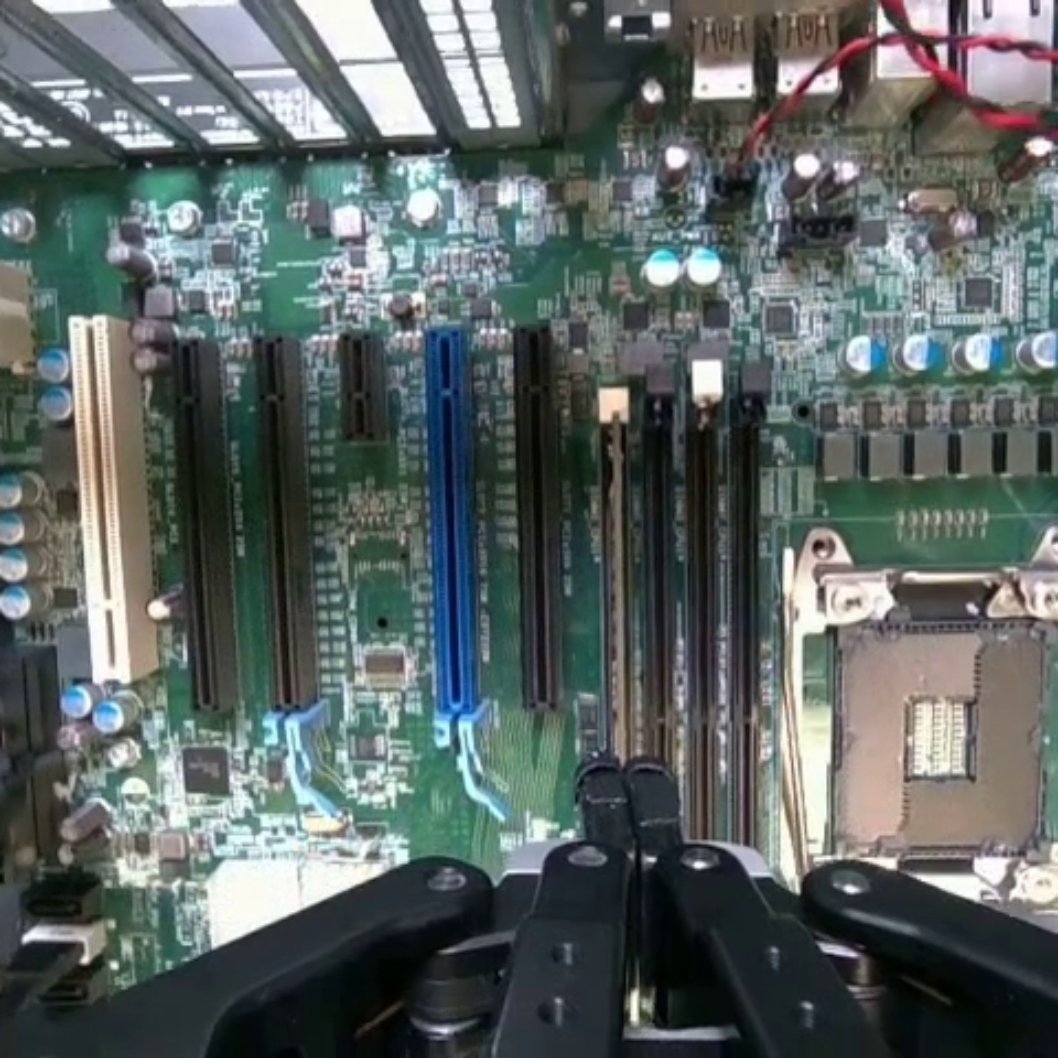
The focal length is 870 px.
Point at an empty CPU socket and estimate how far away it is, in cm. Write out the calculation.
Position in the image: (944, 717)
Endpoints: (938, 853), (942, 624)
Size in the image = sqrt((942 - 938)^2 + (853 - 624)^2) = 229 px
Actual size: about 5.7 cm
Distance from the camera = focal length * actual size / size in the image = 870 * 5.7 / 229 = 21.7 cm
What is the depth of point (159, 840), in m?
0.221
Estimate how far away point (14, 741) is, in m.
0.203
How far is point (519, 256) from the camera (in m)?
0.206
